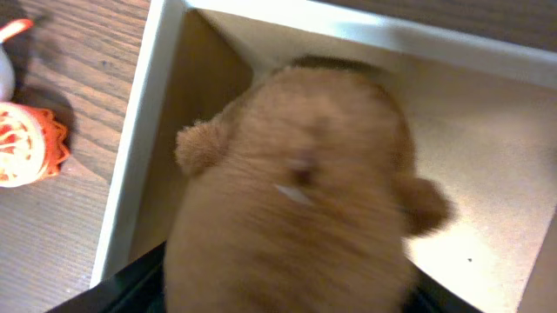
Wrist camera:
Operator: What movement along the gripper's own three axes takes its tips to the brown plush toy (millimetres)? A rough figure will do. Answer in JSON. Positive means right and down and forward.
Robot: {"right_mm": 8, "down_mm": -36, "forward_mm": -19}
